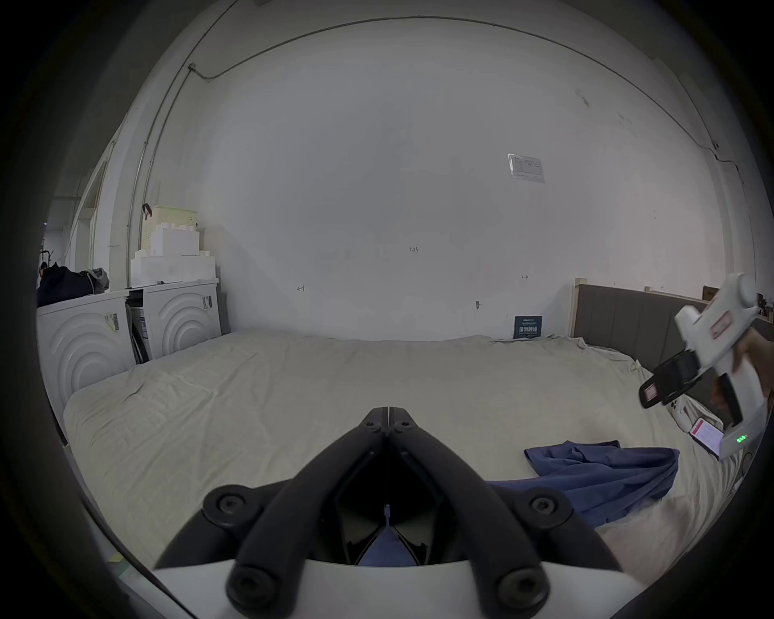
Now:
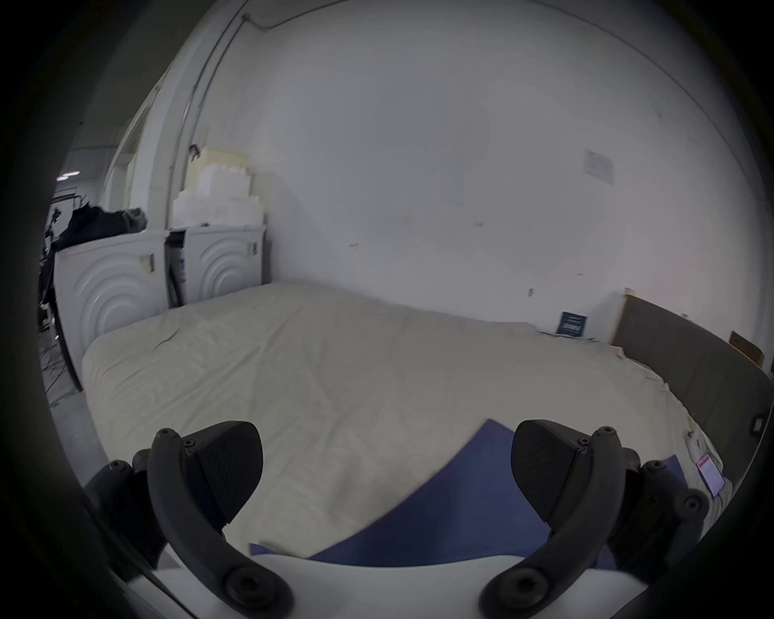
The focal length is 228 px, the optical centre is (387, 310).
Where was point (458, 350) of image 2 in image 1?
[402, 373]
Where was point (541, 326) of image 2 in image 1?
[495, 335]
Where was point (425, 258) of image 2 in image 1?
[368, 290]
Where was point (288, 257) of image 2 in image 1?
[243, 306]
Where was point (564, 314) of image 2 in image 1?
[517, 319]
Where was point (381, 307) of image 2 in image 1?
[331, 344]
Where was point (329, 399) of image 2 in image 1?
[271, 433]
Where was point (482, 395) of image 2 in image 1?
[422, 414]
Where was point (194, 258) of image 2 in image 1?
[154, 315]
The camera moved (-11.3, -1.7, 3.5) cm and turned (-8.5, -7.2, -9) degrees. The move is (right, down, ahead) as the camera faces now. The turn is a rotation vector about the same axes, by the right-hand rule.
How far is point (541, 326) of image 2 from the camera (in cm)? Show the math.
In image 1: (495, 335)
Lens distortion: too large to triangulate
Depth ≈ 105.1 cm
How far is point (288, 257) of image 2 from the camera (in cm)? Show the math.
In image 1: (243, 306)
Lens distortion: too large to triangulate
Depth ≈ 138.0 cm
